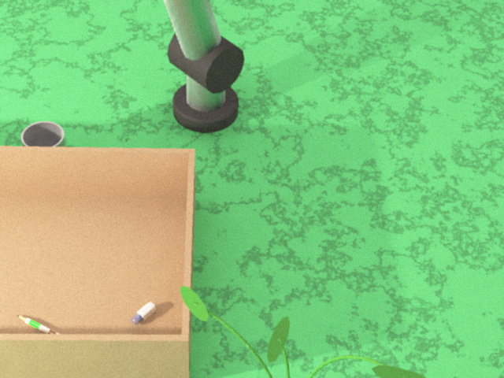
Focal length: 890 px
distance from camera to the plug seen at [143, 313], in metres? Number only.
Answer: 1.44
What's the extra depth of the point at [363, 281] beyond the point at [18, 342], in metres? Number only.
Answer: 0.24
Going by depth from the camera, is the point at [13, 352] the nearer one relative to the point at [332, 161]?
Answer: yes
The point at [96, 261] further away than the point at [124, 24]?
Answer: no
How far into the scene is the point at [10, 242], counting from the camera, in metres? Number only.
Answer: 1.55
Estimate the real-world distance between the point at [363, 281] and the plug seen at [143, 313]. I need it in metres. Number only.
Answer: 0.38
